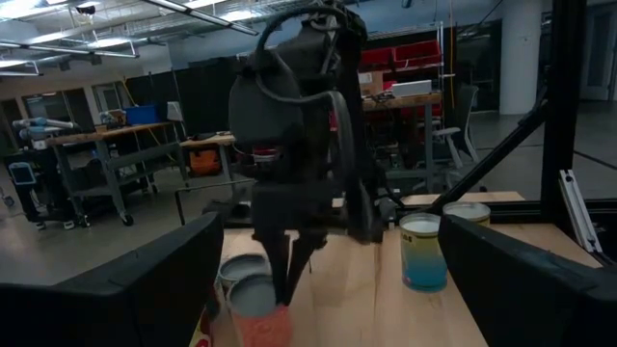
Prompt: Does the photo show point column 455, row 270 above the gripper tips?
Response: No

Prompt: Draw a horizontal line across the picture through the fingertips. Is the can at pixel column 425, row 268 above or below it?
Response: Below

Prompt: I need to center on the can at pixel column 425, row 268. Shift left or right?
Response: Right

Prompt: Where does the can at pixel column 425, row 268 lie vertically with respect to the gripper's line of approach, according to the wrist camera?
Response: 22.3 centimeters down

